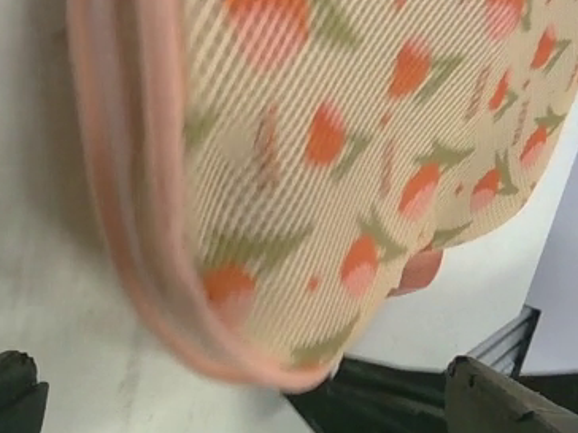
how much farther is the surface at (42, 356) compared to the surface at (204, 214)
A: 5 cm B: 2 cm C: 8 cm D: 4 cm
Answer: D
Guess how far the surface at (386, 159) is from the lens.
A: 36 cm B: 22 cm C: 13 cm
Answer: B
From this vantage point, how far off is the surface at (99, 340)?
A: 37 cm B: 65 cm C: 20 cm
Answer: C
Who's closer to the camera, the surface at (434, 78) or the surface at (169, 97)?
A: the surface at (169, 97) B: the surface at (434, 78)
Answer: A
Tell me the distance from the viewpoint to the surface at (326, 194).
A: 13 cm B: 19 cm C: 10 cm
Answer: B
